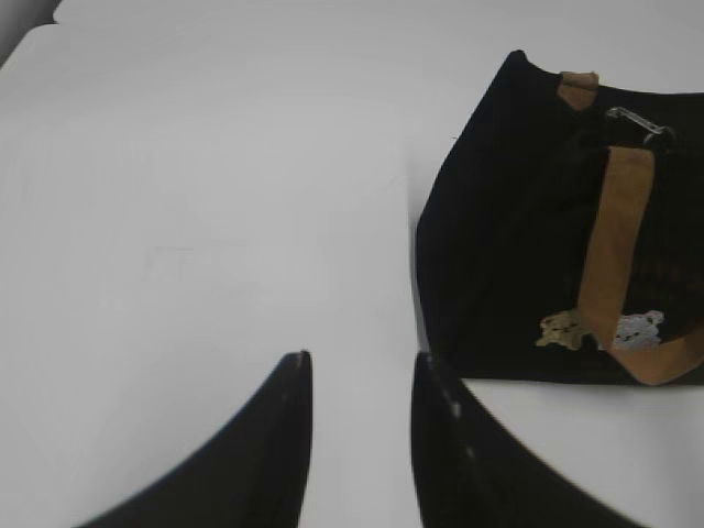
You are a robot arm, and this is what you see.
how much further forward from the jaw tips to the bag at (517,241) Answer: 20.9 cm
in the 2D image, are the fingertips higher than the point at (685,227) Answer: no
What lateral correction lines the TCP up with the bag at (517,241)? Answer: right 9.5 cm
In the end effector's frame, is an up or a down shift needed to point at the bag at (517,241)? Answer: down
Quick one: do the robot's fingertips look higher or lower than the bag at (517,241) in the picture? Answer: lower
